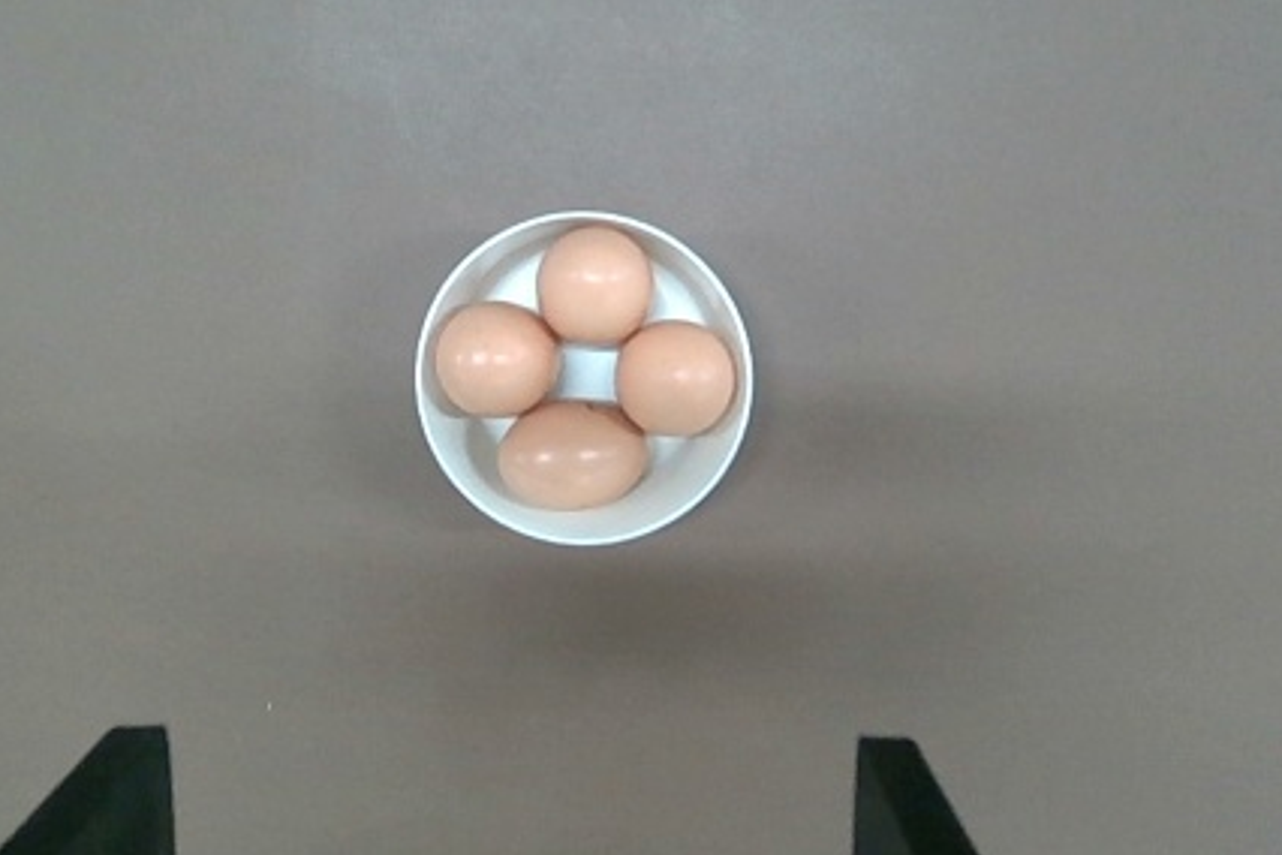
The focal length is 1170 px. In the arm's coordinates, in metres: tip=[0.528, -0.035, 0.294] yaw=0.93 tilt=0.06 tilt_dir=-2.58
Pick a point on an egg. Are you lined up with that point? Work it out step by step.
Egg: pixel (570, 453)
Where the gripper would land: (603, 433)
Gap right in the picture: about -0.012 m
Gap up in the picture: about -0.006 m
Picture right, in the arm's axes = (cos(yaw), sin(yaw)) = (cos(0.93), sin(0.93)) = (0.598, 0.802)
Picture up, in the arm's axes = (-sin(yaw), cos(yaw)) = (-0.802, 0.598)
Move = gap right * picture right + gap up * picture up = -0.012 * (0.598, 0.802) + (-0.006) * (-0.802, 0.598) = (-0.002, -0.013) m
Target = tip + move = (0.528, -0.035) + (-0.002, -0.013) = (0.526, -0.048) m
Distance to move = sqrt((-0.002)^2 + (-0.013)^2) = 0.013 m
Lined up (within 0.02 m)? 0.013 < 0.02, so yes
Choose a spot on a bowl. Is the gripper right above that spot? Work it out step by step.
Bowl: pixel (504, 269)
Where the gripper would land: (603, 433)
Gap right in the picture: about -0.036 m
Gap up in the picture: about 0.059 m
Picture right, in the arm's axes = (cos(yaw), sin(yaw)) = (cos(0.93), sin(0.93)) = (0.598, 0.802)
Picture up, in the arm's axes = (-sin(yaw), cos(yaw)) = (-0.802, 0.598)
Move = gap right * picture right + gap up * picture up = -0.036 * (0.598, 0.802) + 0.059 * (-0.802, 0.598) = (-0.069, 0.006) m
Target = tip + move = (0.528, -0.035) + (-0.069, 0.006) = (0.459, -0.029) m
Distance to move = sqrt((-0.069)^2 + 0.006^2) = 0.069 m
Lined up (within 0.02 m)? 0.069 >= 0.02, so no
